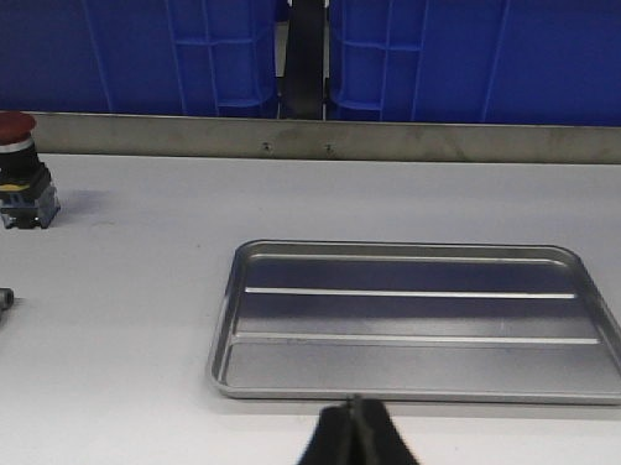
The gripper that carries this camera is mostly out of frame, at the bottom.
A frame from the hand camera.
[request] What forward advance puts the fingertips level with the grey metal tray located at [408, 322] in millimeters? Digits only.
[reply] 245
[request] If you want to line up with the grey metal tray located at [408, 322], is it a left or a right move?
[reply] right
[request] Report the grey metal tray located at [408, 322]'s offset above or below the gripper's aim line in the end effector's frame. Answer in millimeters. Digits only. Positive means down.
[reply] 83
